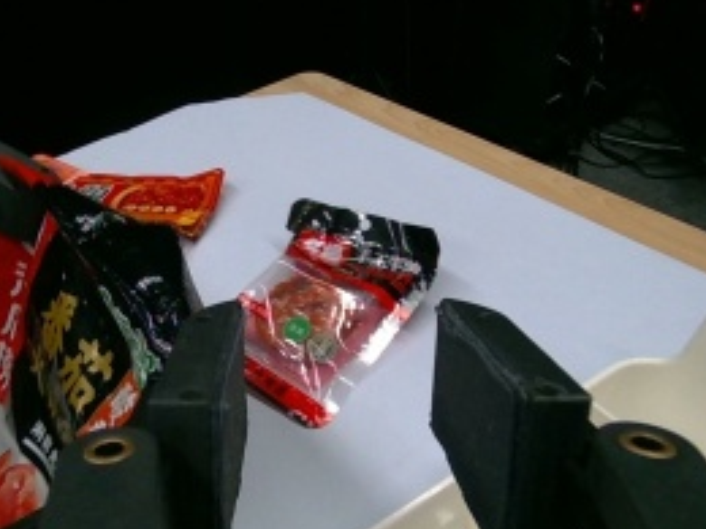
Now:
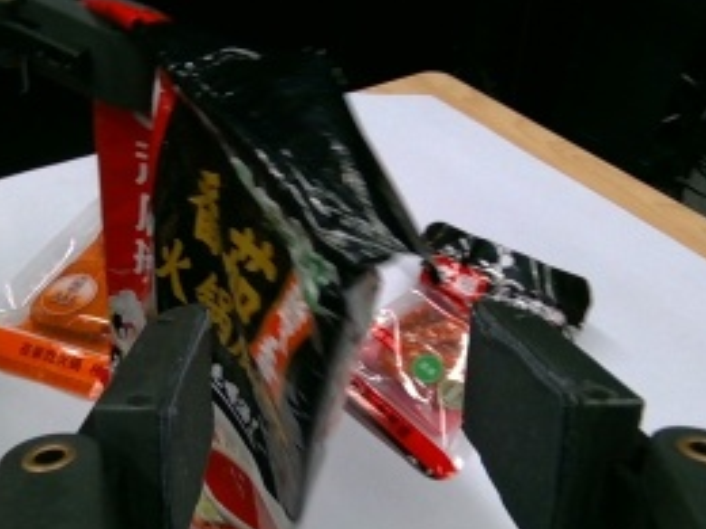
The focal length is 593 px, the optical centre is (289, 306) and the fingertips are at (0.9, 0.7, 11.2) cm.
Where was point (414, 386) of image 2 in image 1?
[286, 347]
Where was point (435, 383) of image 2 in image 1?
[305, 341]
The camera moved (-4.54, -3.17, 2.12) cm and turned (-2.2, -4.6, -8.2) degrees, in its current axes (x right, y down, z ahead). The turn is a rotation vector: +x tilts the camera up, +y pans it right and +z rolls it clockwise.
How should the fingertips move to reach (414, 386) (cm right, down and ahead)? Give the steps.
Match in image 1: (286, 347)
Lens distortion: small
With the camera's turn undone = (286, 347) rotated by (2.2, 4.6, 8.2) degrees = (329, 327)
Disparity in x = 329 − 414 = -85 px
Pixels from centre = 329 − 289 = 40 px
Depth = (focal length × move right − pixels from centre × move ahead) / disparity = (593 × (-4.54) − 40 × 2.12) / (-85) = (-2692.22 − 84.8) / (-85) = -2777.02 / (-85) = 32.7 cm
Right of the camera = (x − centre x) × depth / focal length = (414 − 289) × 32.7 / 593 = 6.9 cm
Down from the camera = (y − centre y) × depth / focal length = (386 − 306) × 32.7 / 593 = 4.4 cm
From the fingertips = (right, down, depth) − fingertips = (6.9, 4.4, 32.7) − (0.9, 0.7, 11.2) = (6.0, 3.7, 21.5) cm
Between the fingers? no
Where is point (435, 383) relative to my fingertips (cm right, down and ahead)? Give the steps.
Match in image 1: (305, 341)
Lens distortion: small
With the camera's turn undone = (305, 341) rotated by (2.2, 4.6, 8.2) degrees = (349, 324)
Disparity in x = 349 − 435 = -86 px
Pixels from centre = 349 − 289 = 60 px
Depth = (focal length × move right − pixels from centre × move ahead) / disparity = (593 × (-4.54) − 60 × 2.12) / (-86) = (-2692.22 − 127.2) / (-86) = -2819.42 / (-86) = 32.8 cm
Right of the camera = (x − centre x) × depth / focal length = (435 − 289) × 32.8 / 593 = 8.1 cm
Down from the camera = (y − centre y) × depth / focal length = (383 − 306) × 32.8 / 593 = 4.3 cm
From the fingertips = (right, down, depth) − fingertips = (8.1, 4.3, 32.8) − (0.9, 0.7, 11.2) = (7.2, 3.6, 21.6) cm
Between the fingers? no
